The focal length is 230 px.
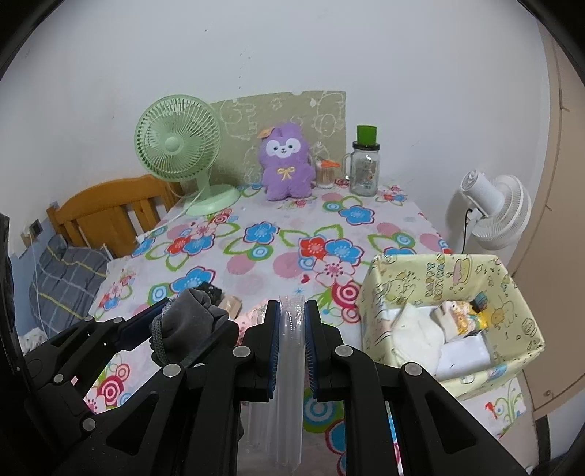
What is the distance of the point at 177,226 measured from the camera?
0.535m

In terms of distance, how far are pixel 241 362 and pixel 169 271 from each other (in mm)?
390

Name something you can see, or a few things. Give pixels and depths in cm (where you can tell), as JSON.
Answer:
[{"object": "clear crinkled plastic bag", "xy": [291, 352]}, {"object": "handle", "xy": [344, 164]}, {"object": "purple plush toy", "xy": [287, 161], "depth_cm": 54.8}, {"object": "flowered tablecloth", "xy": [278, 238], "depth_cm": 45.2}, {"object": "yellow printed paper box", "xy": [439, 271], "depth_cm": 23.2}]

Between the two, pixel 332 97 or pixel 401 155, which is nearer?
pixel 332 97

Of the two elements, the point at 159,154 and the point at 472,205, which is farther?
the point at 472,205

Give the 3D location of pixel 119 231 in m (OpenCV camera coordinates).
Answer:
(-0.754, -0.086, 0.777)

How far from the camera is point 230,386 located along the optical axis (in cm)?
6.1

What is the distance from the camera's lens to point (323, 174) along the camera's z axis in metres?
0.601

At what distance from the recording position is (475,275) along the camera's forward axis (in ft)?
0.746

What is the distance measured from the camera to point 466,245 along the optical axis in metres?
0.640

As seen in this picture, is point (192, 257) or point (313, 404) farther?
point (192, 257)

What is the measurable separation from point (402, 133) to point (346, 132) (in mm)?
186

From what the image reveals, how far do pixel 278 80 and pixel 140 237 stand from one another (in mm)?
574

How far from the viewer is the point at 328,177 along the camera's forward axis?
0.611 meters

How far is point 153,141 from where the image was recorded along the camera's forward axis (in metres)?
0.398

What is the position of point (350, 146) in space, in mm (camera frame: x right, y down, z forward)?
(185, -323, 626)

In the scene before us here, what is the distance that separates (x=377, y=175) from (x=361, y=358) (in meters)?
0.559

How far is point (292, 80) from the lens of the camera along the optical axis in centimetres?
50.7
